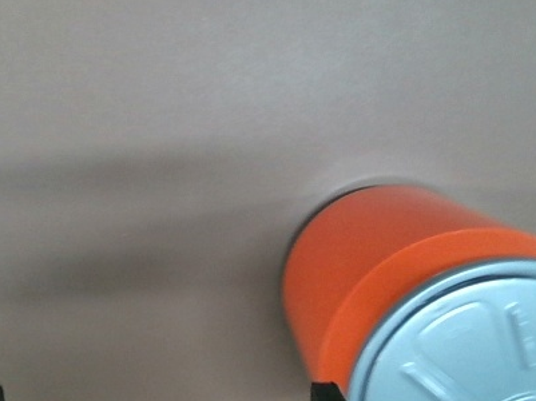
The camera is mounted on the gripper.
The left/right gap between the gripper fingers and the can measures 15.1 centimeters to the right.
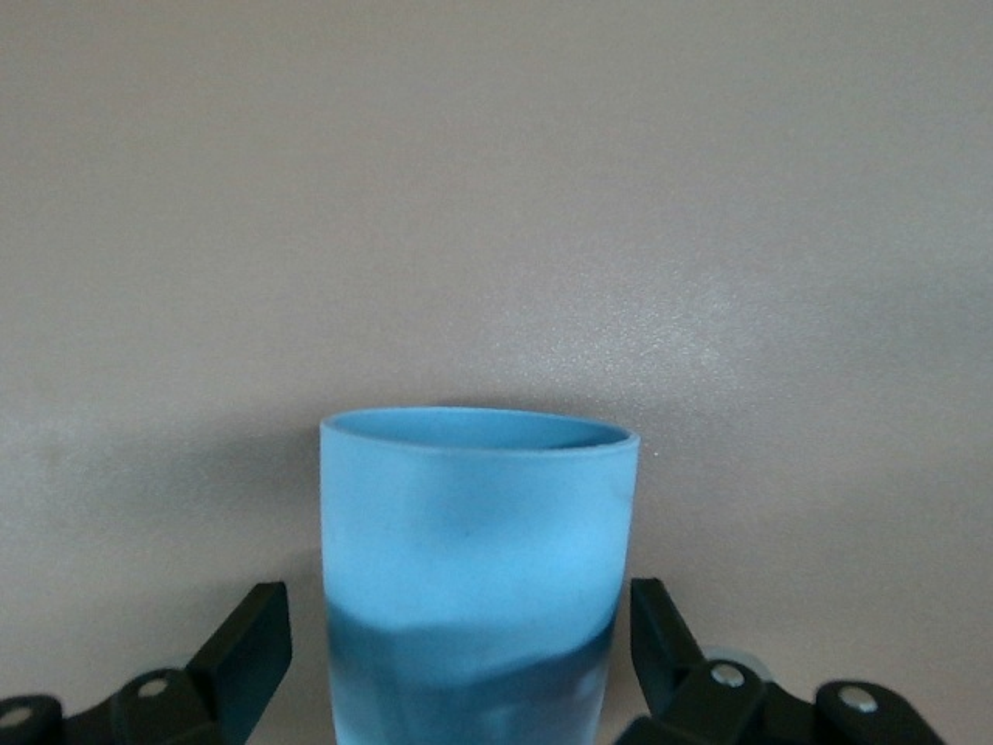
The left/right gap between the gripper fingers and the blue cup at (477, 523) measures 0.6 centimeters to the right.
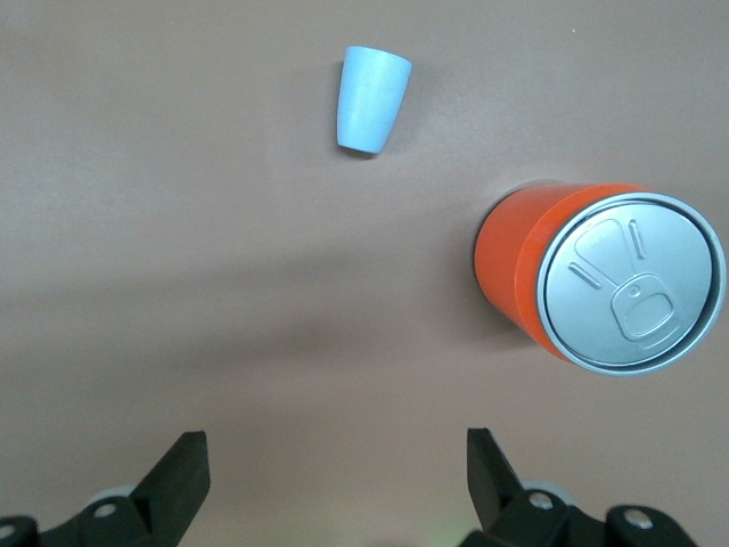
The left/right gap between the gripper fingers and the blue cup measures 2.4 centimeters to the right.
